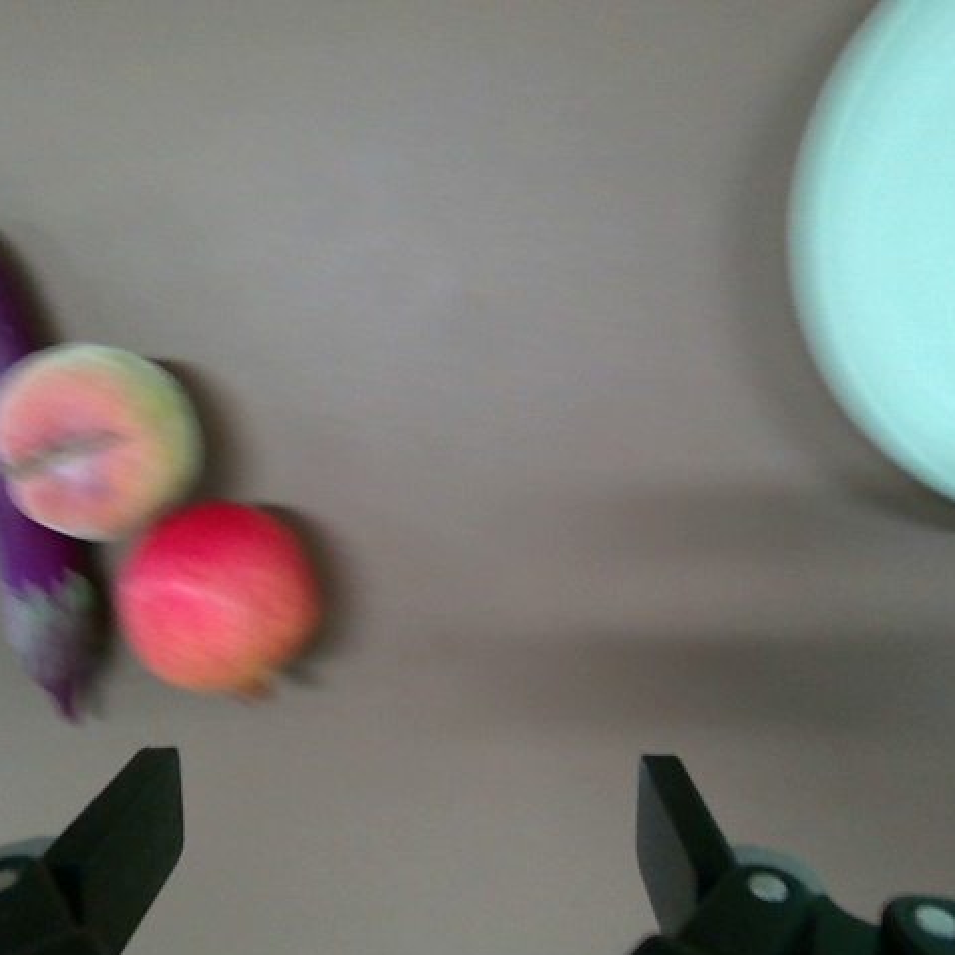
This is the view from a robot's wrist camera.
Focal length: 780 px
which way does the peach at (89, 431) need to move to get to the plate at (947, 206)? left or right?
right
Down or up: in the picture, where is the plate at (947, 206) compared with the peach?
up
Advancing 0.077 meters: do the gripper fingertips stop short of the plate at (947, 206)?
Yes.
